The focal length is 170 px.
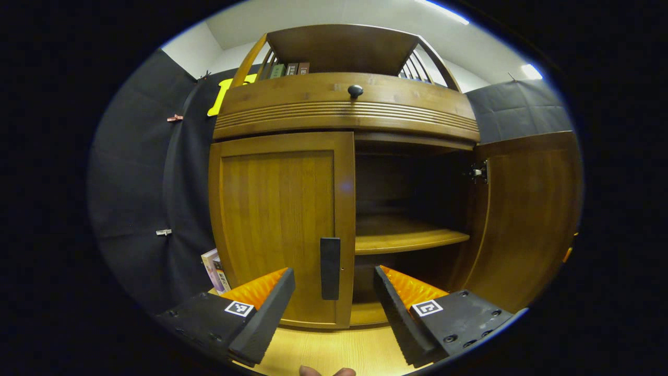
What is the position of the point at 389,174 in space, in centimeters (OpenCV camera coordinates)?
(22.0, -7.2, 63.7)

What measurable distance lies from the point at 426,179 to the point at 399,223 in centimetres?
20.9

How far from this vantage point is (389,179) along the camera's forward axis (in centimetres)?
63.7

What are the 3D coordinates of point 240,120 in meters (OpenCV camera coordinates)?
(-0.181, -0.154, 0.263)

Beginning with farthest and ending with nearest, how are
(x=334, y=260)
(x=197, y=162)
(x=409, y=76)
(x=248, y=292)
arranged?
(x=197, y=162) > (x=409, y=76) > (x=334, y=260) > (x=248, y=292)

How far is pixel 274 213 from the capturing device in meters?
0.273

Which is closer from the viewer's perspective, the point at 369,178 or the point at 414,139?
the point at 414,139

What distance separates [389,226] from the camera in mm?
425

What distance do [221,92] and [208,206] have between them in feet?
2.458

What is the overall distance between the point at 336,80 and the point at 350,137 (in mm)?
148

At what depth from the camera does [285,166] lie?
10.62 inches

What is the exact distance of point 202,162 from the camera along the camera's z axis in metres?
0.661

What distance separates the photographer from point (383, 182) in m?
0.636

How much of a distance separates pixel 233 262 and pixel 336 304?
242 millimetres

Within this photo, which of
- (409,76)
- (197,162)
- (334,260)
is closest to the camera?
(334,260)

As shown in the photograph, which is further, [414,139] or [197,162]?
[197,162]

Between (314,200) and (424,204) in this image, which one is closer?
(314,200)

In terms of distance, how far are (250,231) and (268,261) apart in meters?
0.077

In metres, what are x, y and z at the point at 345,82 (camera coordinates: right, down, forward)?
(0.022, -0.239, 0.263)

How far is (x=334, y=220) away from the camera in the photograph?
10.69 inches

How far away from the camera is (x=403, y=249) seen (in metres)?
0.277

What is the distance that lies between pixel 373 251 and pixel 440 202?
0.946ft

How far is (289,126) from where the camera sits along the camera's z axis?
0.263 meters
